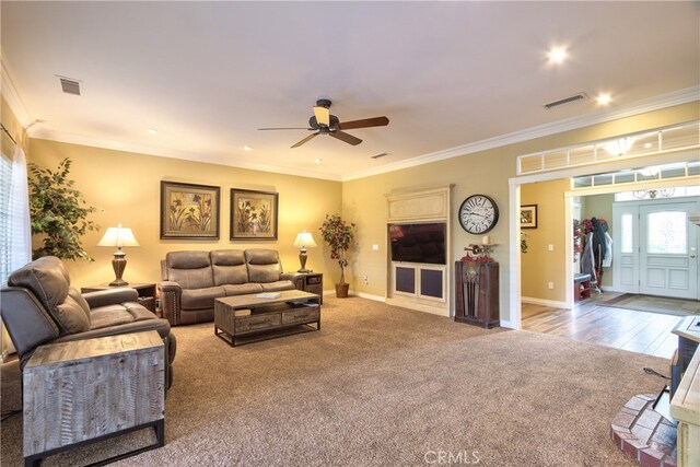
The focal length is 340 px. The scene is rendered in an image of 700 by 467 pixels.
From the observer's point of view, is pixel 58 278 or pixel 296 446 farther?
pixel 58 278

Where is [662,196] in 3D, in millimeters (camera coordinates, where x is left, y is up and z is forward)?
(-6564, 782, 7113)

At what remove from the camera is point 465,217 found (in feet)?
17.4

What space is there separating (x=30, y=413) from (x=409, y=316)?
448cm

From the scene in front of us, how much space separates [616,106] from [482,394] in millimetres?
3362

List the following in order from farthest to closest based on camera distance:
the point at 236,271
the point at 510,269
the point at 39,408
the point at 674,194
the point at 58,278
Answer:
the point at 674,194 → the point at 236,271 → the point at 510,269 → the point at 58,278 → the point at 39,408

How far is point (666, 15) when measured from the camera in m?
2.20

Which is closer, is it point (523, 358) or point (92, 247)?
point (523, 358)

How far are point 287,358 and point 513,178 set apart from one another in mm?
3757

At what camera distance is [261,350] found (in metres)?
3.68

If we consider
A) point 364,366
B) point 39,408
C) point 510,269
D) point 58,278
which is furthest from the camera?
point 510,269

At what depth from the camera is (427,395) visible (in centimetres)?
265

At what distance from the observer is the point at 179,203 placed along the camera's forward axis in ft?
18.4

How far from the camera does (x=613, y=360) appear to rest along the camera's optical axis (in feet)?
11.3

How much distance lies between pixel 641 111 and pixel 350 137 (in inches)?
122

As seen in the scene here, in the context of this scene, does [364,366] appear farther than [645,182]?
No

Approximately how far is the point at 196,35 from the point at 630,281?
939 cm

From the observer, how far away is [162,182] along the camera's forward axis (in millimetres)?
5453

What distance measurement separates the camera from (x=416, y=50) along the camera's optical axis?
2605mm

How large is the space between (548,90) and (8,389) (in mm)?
5362

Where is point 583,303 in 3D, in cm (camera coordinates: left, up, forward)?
(-450, -135, 652)

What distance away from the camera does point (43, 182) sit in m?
3.92

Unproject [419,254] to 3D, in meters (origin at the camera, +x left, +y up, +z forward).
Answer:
(-1.22, -0.37, 5.95)
